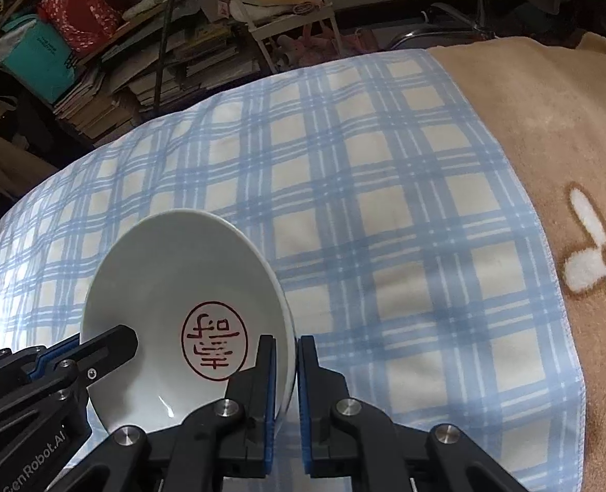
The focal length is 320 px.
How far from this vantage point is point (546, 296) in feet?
0.457

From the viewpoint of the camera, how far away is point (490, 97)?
210 mm

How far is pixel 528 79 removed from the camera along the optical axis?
211 millimetres

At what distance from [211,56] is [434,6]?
2.567ft

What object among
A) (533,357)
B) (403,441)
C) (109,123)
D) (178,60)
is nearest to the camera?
(403,441)

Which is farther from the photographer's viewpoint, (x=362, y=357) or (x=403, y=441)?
(x=362, y=357)

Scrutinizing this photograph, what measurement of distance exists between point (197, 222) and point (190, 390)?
0.292ft

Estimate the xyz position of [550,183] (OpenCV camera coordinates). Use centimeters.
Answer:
(16.5, -4.4, 16.3)

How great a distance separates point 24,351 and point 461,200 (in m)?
0.262

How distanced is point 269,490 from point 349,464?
0.126 metres

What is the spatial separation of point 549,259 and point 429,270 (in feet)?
0.252

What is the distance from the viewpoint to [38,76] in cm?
59.8

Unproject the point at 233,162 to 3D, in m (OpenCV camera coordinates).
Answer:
(-0.056, -0.070, 0.254)

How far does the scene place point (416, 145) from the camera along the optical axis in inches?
8.02

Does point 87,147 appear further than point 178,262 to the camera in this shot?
Yes

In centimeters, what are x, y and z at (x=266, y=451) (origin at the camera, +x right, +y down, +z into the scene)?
(-0.8, 4.9, 6.4)

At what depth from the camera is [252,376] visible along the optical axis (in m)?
0.091

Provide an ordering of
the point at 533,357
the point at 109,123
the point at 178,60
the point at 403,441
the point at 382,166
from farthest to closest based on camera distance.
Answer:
the point at 109,123
the point at 178,60
the point at 382,166
the point at 533,357
the point at 403,441

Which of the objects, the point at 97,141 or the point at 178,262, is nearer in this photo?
the point at 178,262

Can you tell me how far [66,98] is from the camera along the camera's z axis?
28.39 inches

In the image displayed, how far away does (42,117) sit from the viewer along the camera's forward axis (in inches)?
31.18

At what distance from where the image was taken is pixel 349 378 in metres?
0.160

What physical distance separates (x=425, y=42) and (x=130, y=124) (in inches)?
38.64
